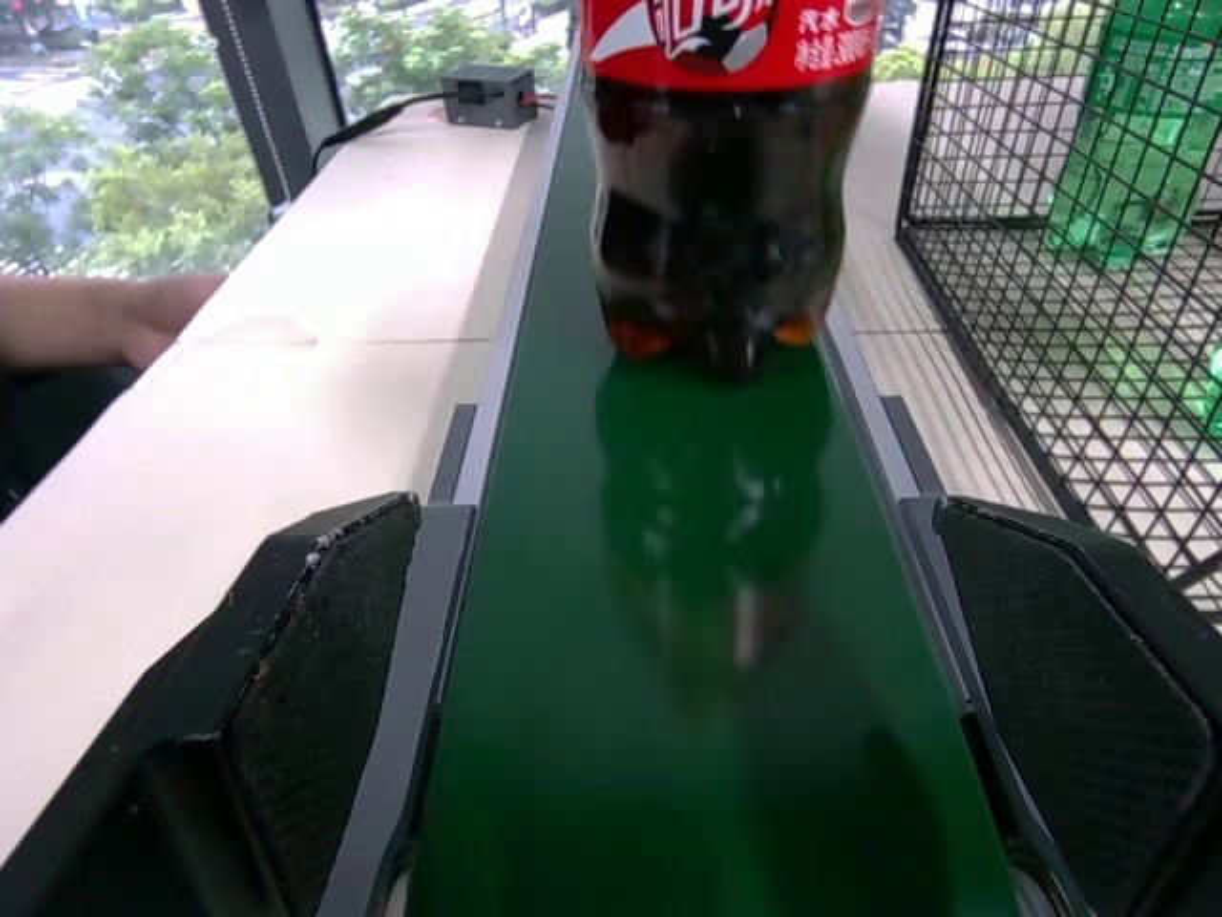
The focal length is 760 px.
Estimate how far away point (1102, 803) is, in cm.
6.7
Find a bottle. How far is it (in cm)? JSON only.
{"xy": [722, 104], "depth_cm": 14.9}
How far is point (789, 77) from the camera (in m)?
0.145
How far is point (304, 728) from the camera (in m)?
0.067
